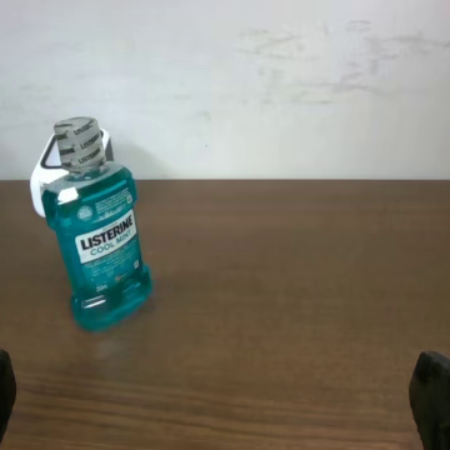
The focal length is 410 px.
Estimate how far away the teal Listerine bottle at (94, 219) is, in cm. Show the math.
Actual size ≈ 17.4 cm
Edge pixels: (71, 119), (118, 321)
Size in the image = √((118 - 71)² + (321 - 119)²) = 207 px
Distance = focal length · actual size / size in the image = 410 · 17.4 / 207 = 34.5 cm
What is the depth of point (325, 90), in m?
0.562
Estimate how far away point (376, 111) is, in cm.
56.7
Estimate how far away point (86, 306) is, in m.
0.348
